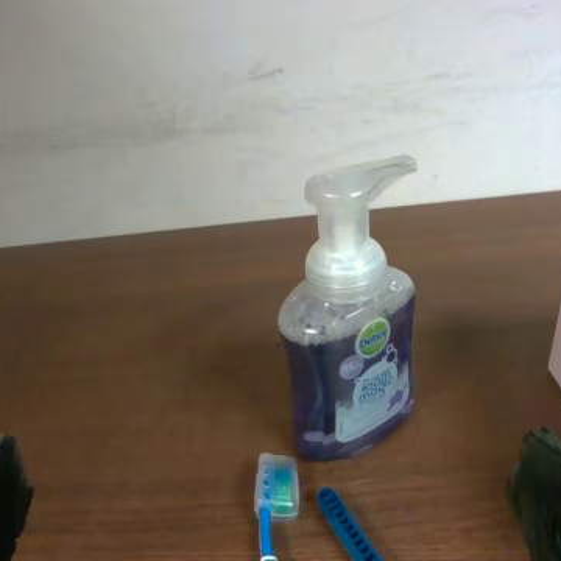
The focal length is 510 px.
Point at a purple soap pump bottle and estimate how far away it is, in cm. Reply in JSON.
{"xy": [349, 346], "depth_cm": 25.9}
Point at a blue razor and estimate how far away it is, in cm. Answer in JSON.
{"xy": [349, 524], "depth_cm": 25.6}
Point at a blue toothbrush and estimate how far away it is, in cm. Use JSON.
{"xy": [273, 499], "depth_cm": 27.1}
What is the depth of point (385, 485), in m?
0.283
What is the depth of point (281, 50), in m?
0.537
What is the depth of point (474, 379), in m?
0.347
